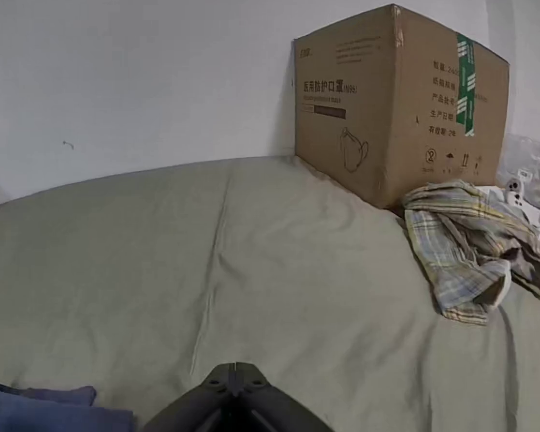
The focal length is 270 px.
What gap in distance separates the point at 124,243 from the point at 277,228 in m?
0.301

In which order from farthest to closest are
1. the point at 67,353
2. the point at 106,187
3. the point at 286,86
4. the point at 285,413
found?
1. the point at 286,86
2. the point at 106,187
3. the point at 67,353
4. the point at 285,413

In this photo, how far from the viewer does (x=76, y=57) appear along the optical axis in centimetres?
75.0

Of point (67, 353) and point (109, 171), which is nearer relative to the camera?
point (67, 353)

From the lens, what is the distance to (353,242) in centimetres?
49.6

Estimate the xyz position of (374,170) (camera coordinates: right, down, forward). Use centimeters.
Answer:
(26.5, -11.8, 66.5)

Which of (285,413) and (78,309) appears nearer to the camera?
(285,413)

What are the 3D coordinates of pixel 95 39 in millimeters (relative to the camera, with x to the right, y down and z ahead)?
(-607, -685, 750)

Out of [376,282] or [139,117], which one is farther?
[139,117]

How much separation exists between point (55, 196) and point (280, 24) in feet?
3.518

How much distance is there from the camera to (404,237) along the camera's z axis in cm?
51.4

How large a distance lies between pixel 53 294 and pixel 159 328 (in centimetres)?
21.1

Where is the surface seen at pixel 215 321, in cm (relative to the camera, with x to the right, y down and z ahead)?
(-6.4, 12.6, 30.8)

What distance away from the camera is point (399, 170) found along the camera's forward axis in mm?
631

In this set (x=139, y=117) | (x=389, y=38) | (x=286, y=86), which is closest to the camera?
(x=389, y=38)

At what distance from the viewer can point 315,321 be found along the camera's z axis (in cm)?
31.4

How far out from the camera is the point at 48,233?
51.7 cm

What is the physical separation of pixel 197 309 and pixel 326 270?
201 millimetres

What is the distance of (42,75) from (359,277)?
1.220 m

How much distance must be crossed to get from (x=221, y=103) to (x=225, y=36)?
0.272m

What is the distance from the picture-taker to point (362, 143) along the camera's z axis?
2.302ft

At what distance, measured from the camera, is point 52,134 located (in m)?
0.827

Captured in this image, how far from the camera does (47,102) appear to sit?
771mm
